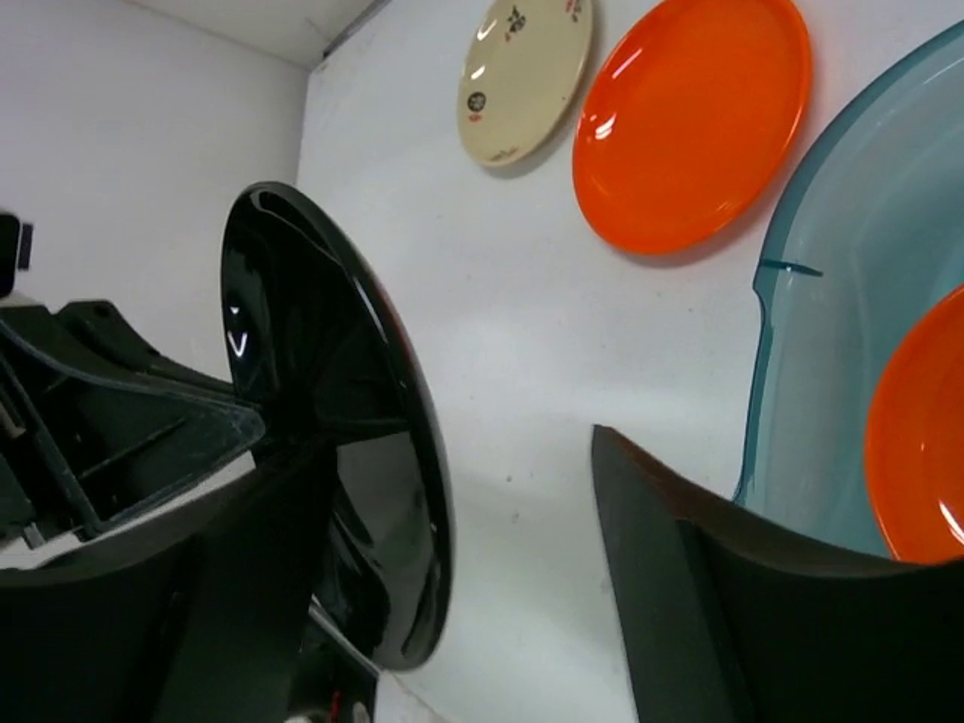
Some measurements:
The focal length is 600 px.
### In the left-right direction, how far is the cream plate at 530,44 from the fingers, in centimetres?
right by 4.3 centimetres

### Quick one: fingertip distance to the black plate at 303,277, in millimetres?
85 millimetres

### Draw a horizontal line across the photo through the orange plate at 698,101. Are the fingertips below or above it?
below

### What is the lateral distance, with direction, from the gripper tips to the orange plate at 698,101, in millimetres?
right by 126 millimetres

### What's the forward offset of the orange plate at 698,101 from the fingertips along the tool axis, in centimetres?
24.4 centimetres

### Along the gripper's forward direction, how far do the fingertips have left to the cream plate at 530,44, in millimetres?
401 millimetres

